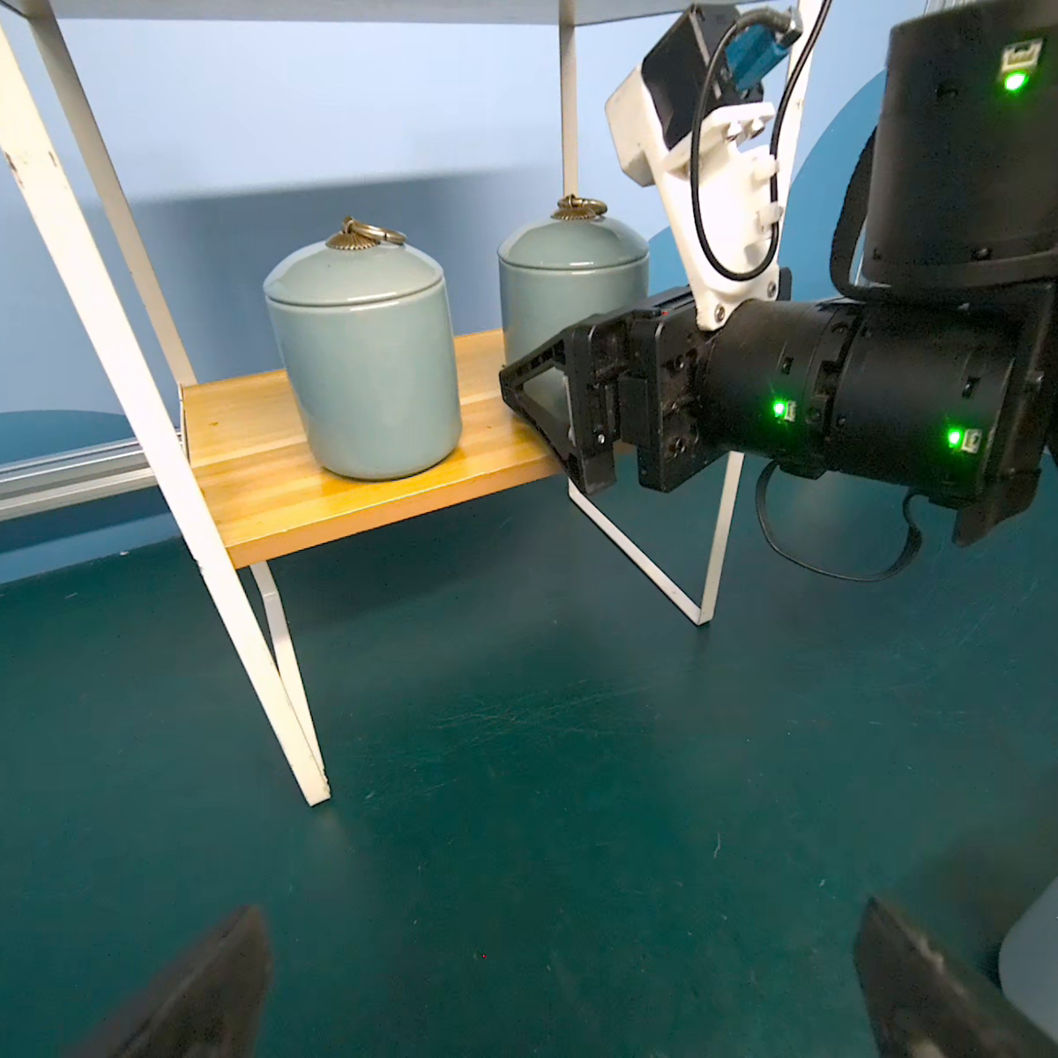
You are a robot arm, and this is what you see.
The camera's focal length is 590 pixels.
* **the grey-blue tea canister at column 356, row 295 width (cm):** 7.1
